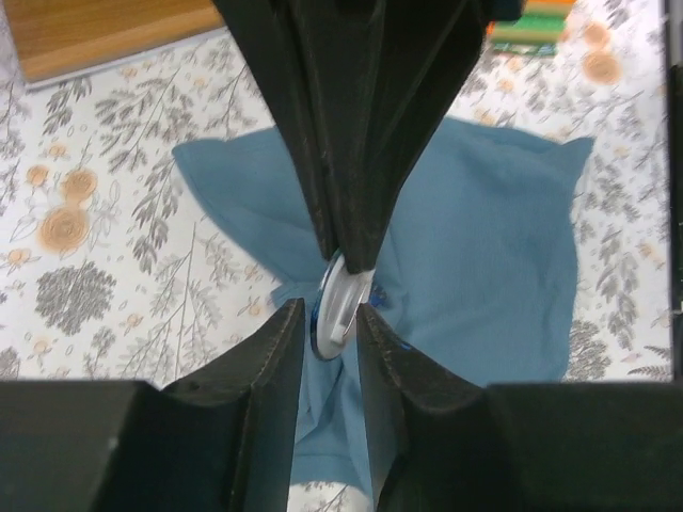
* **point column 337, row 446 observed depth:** 0.307 meters.
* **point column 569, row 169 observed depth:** 0.343 meters.
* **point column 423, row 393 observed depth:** 0.072 meters.
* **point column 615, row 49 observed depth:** 0.427 meters.
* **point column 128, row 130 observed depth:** 0.375 meters.
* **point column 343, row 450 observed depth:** 0.307 meters.
